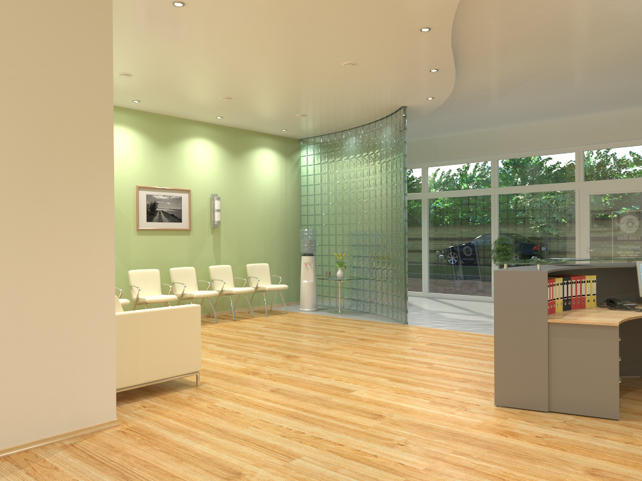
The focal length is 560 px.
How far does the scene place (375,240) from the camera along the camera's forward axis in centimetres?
962

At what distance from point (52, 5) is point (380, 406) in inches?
146

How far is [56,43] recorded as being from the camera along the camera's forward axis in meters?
3.69

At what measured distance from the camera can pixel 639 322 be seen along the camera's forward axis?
526cm

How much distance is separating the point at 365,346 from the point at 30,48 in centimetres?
482

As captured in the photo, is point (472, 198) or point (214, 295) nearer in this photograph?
point (214, 295)

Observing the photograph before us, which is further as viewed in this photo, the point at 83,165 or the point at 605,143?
the point at 605,143

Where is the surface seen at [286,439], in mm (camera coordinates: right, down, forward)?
(-232, 1325, 3702)

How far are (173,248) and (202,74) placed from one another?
3.30 metres

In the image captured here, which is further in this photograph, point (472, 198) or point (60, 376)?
point (472, 198)

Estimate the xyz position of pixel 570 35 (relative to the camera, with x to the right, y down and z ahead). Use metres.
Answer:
(2.68, -2.21, 5.97)

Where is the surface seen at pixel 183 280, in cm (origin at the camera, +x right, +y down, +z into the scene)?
(-223, 64, 900)

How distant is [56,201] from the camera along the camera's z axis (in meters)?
3.69

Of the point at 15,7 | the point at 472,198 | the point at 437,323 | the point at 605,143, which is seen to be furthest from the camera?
the point at 472,198

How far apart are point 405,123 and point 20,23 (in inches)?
234

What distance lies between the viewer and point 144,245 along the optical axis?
8705mm

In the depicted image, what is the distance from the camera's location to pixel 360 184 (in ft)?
32.9

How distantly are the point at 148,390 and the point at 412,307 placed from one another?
662cm

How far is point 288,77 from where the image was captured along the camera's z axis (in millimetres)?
6933

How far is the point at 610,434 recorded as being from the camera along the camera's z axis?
12.3ft

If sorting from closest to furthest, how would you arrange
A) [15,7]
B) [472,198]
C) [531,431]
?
[15,7]
[531,431]
[472,198]

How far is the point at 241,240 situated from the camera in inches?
400

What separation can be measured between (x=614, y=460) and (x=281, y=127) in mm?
7929
